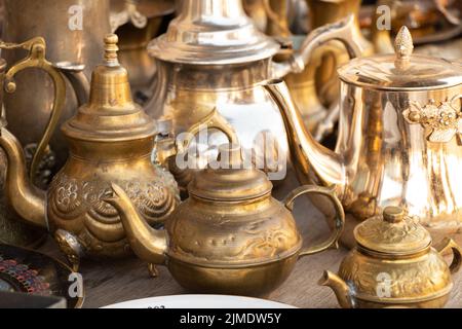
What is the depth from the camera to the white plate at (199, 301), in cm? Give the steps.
Edges: (101, 307), (296, 307)
Actual span parallel to the image plane ~ 17.4 cm
Apparent span = 296 - 101 = 195 px
Focal length ~ 1330 px
Distance from the camera = focal length * actual span / apparent span = 1330 * 17.4 / 195 = 118.7 cm
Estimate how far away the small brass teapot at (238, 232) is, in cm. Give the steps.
Edges: (104, 200), (343, 208)
Actual span parallel to the image plane ~ 21.7 cm
Apparent span = sqrt((343 - 104)**2 + (208 - 200)**2) = 239 px
Distance from the camera = focal length * actual span / apparent span = 1330 * 21.7 / 239 = 120.8 cm
